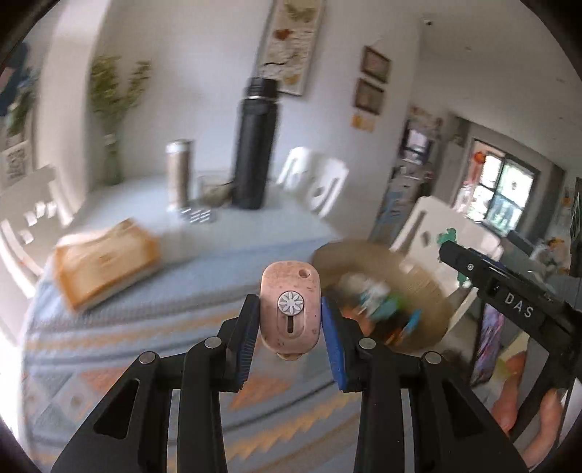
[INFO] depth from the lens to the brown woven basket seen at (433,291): 35.9cm
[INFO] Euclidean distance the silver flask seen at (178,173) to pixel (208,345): 56.5cm
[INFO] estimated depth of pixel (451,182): 399.3cm
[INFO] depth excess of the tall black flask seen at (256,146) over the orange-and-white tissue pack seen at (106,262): 28.9cm
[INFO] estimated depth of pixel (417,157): 364.6cm
